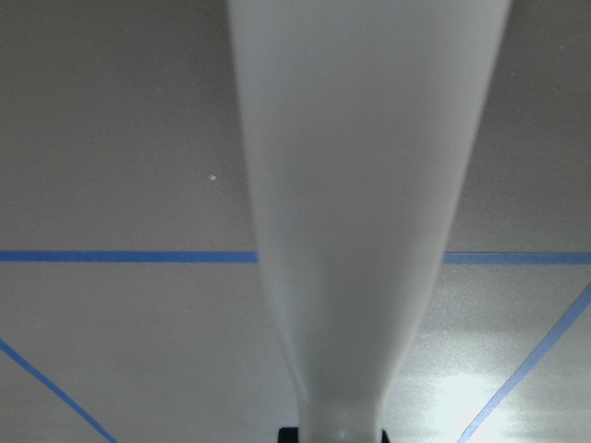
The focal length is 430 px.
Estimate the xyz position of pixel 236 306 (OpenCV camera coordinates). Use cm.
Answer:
(-3.8, 5.6, 27.5)

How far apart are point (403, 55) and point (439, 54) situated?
1.3 centimetres

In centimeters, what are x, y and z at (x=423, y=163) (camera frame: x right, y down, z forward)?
(4.9, -2.2, 16.4)

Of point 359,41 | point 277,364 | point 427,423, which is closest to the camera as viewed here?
point 359,41

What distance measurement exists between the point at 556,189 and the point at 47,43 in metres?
0.213

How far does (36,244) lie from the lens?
0.232 meters

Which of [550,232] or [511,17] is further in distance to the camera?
[550,232]

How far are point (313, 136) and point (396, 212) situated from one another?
0.170 ft

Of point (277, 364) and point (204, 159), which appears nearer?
point (204, 159)

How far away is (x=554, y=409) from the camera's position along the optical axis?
394 millimetres

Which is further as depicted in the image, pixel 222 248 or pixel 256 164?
pixel 222 248

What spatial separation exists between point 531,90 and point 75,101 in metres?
0.171

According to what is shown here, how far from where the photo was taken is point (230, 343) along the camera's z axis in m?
0.314

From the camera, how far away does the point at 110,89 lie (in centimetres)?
16.0

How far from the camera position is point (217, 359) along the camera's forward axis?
0.335 meters

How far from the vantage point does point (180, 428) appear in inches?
18.57

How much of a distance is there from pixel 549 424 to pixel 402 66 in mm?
443

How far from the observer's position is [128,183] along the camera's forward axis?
196 mm

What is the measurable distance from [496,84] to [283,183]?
8.6 cm

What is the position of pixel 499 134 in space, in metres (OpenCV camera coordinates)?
(0.081, -0.034, 0.170)

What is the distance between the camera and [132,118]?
17.0 cm

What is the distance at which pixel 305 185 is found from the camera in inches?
6.51

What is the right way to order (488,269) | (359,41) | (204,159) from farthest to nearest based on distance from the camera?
(488,269), (204,159), (359,41)
